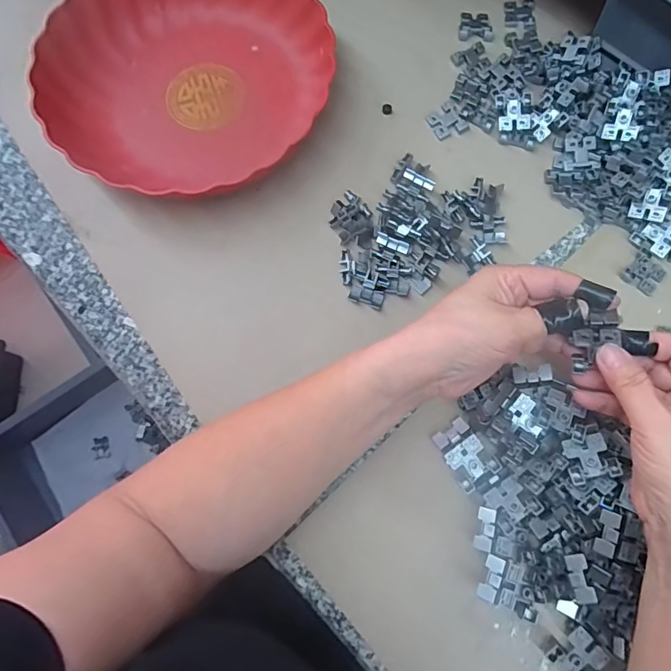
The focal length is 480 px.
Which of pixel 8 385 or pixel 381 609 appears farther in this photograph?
pixel 8 385

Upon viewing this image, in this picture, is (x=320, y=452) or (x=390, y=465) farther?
(x=390, y=465)

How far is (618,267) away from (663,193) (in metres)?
0.070

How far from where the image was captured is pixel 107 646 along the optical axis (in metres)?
0.241

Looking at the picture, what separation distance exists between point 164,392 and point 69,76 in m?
0.286

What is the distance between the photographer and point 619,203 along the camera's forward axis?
1.204 ft

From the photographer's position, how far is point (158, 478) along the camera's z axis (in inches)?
12.57

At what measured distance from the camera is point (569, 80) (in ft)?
1.276

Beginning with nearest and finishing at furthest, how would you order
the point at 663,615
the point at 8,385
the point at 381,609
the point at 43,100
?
1. the point at 663,615
2. the point at 381,609
3. the point at 43,100
4. the point at 8,385

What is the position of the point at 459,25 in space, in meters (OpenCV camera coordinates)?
(0.123, -0.304, 0.439)

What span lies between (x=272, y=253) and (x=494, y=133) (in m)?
0.225

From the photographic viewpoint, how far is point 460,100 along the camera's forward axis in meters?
0.417

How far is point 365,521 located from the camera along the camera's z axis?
35.7 centimetres

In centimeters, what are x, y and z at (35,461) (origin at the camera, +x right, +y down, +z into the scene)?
(-66.3, 27.9, 122.5)

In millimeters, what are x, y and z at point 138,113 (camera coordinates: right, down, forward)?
(-174, -203, 454)

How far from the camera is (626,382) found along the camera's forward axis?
253 millimetres

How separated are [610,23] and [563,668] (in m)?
0.505

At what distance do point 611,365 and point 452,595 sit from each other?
0.195m

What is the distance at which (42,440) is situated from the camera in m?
1.206

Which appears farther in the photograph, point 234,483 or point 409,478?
point 409,478

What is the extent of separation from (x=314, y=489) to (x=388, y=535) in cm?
7.1

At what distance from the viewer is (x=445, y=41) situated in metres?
0.436

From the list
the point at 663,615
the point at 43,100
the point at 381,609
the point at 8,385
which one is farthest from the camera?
the point at 8,385
